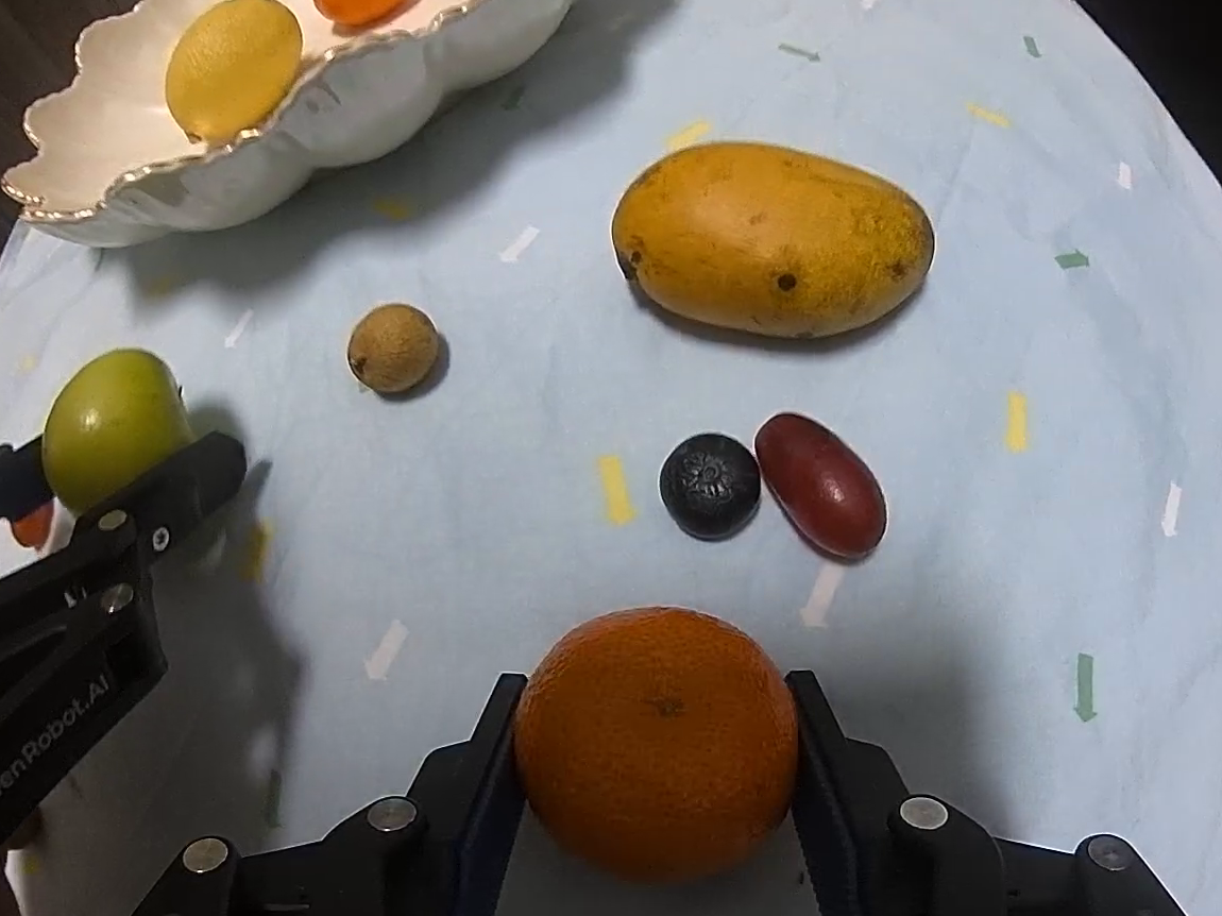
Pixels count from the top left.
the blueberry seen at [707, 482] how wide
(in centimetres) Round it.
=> 2 centimetres
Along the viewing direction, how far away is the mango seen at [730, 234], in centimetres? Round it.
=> 13 centimetres
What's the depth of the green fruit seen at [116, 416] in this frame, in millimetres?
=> 117 millimetres
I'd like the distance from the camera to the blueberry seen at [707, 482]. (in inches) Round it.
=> 5 inches
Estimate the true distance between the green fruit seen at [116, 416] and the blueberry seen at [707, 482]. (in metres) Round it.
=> 0.14 metres
